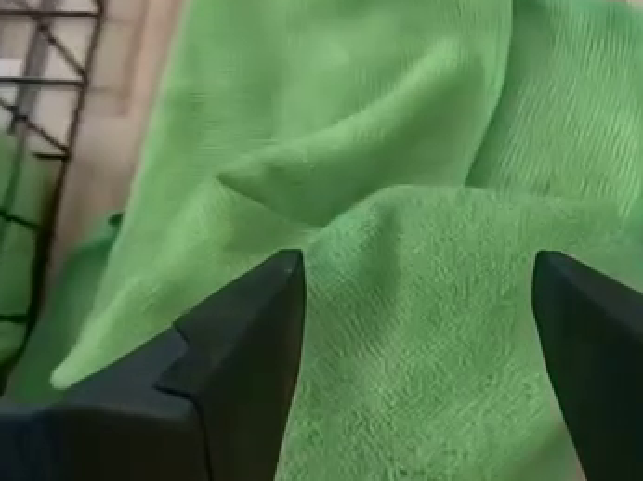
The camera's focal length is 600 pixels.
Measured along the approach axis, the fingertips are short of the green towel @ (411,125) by 88 mm.
